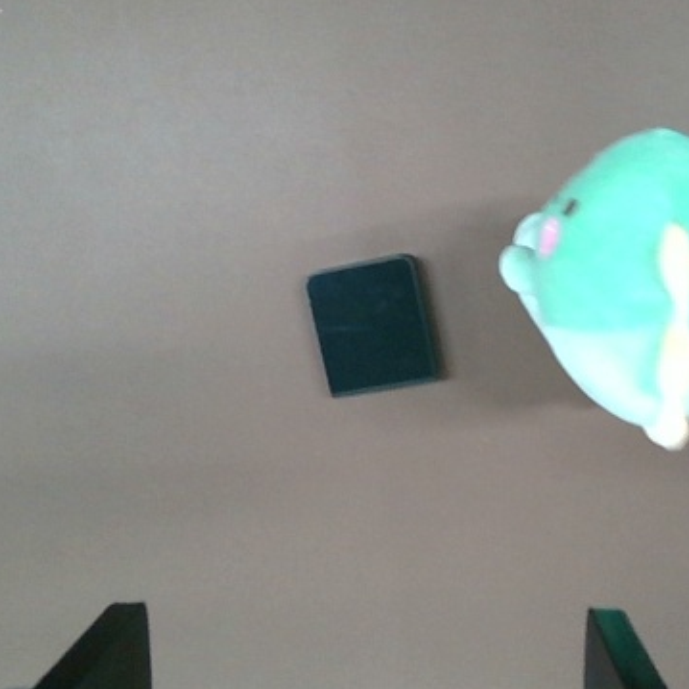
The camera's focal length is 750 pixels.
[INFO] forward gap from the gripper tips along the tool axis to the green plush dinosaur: 131 mm.
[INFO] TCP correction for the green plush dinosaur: 98 mm right, 78 mm up.
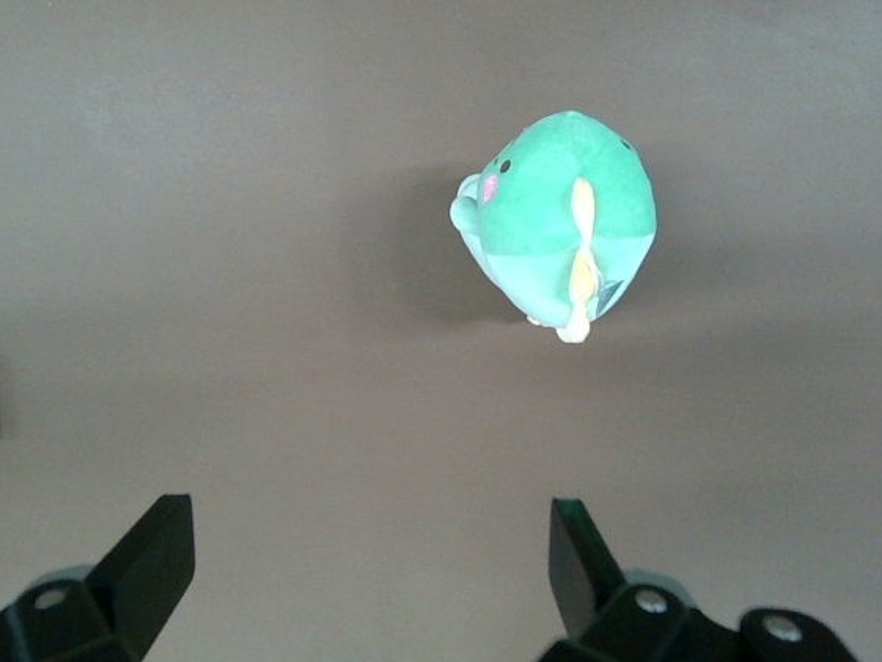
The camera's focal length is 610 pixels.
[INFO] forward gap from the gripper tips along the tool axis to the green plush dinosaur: 175 mm.
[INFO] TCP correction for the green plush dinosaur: 87 mm right, 79 mm up.
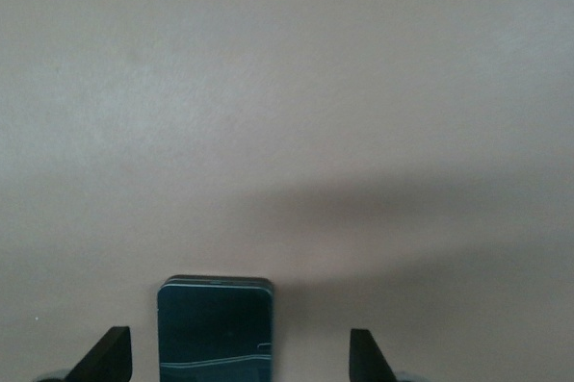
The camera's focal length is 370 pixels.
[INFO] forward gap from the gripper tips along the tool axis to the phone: 62 mm.
